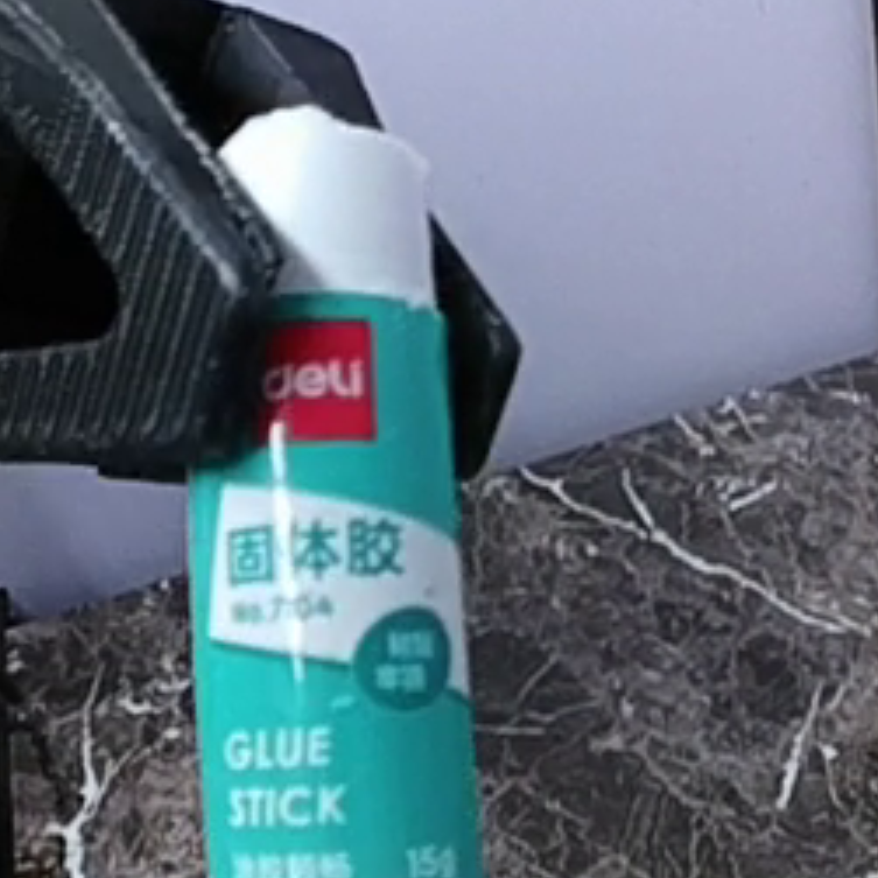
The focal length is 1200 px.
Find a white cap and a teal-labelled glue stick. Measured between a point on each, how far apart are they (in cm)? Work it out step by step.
White cap: pixel (341, 187), depth ≈ 9.9 cm
Teal-labelled glue stick: pixel (323, 536), depth ≈ 9.3 cm
Difference across the image ≈ 2.9 cm
Depth difference = 9.9 − 9.3 = 0.6 cm
Straight-line distance = √(difference across the image² + depth difference²) = √(2.9² + 0.6²) = 3.0 cm
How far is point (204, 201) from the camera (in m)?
0.094
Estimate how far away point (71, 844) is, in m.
0.519
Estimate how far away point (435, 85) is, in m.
0.739
